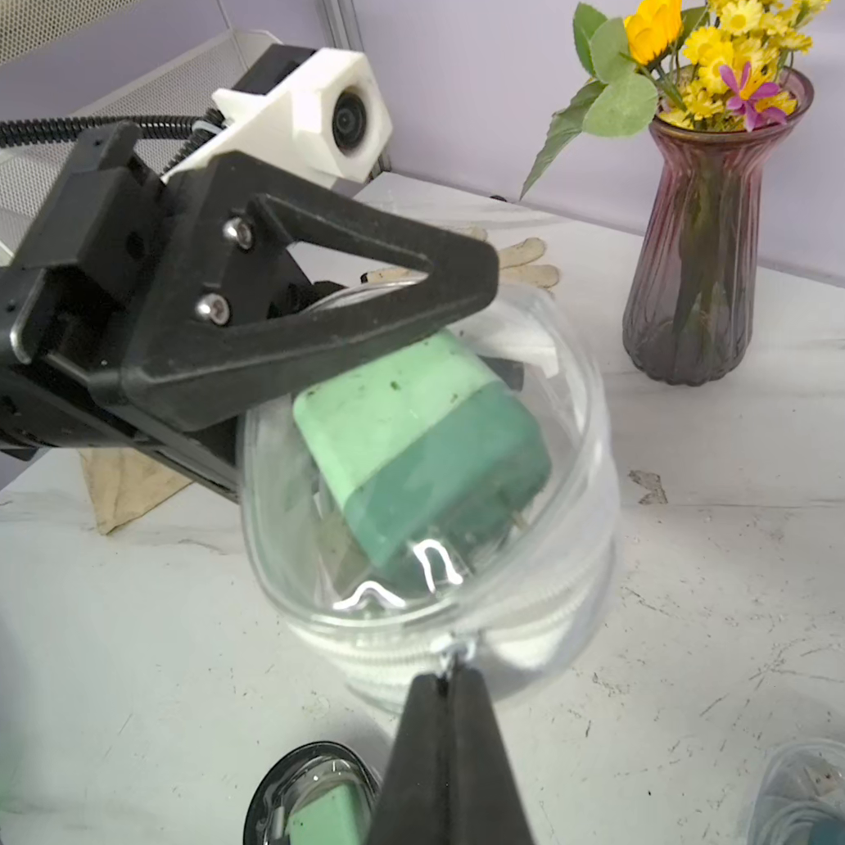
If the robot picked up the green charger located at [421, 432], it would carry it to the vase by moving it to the right in the frame.
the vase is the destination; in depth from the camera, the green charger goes farther
